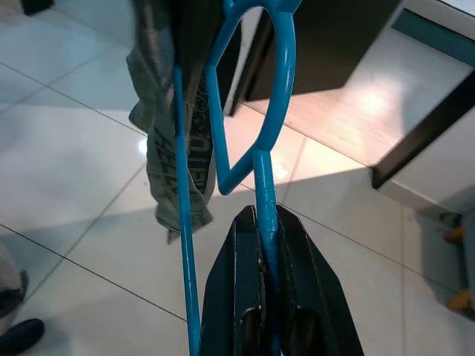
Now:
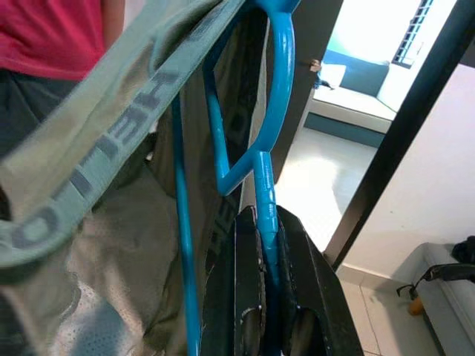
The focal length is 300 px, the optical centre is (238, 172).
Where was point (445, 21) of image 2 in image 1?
out of view
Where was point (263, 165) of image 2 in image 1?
moved
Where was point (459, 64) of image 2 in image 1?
out of view
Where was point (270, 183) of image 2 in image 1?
moved
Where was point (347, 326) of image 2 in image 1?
on the gripper
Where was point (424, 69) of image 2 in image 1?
out of view
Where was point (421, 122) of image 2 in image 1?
out of view
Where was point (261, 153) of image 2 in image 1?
moved
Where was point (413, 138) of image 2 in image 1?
out of view
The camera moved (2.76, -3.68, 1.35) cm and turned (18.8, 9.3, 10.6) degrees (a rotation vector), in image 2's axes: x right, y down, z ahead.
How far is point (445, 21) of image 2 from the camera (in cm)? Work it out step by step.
Match in image 1: out of view, so can't triangulate
Depth by eye: about 95.5 cm
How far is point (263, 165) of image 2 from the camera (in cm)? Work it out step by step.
Match in image 1: it moved, so can't triangulate
Depth by eye: about 9.4 cm
